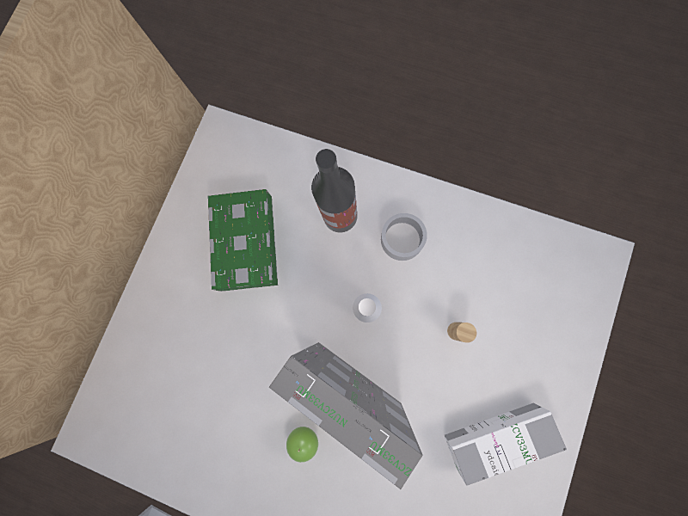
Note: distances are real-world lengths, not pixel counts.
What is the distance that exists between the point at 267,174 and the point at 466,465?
715mm

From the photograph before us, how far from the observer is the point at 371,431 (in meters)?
0.474

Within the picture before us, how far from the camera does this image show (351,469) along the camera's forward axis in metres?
0.743

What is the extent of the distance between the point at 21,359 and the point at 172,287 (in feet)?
0.932

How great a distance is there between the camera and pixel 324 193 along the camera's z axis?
24.16 inches

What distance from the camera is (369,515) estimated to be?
72.7cm

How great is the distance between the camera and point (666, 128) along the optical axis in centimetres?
165.5

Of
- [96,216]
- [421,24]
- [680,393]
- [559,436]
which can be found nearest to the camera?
[559,436]

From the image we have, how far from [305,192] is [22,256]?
0.524 m

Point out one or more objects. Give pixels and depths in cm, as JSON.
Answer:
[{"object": "box", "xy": [351, 410], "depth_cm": 48.0}, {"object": "bottle", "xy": [334, 193], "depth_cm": 60.9}]

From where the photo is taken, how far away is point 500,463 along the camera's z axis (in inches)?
26.14

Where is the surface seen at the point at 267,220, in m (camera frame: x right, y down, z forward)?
(-0.160, -0.079, 0.783)

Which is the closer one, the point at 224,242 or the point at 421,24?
the point at 224,242

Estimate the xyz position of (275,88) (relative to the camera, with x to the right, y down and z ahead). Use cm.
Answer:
(-33.1, -82.3, 180.1)

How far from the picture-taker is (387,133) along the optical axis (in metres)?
1.729

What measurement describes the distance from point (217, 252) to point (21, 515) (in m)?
1.716

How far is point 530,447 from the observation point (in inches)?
26.18

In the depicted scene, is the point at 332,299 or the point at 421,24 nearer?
the point at 332,299
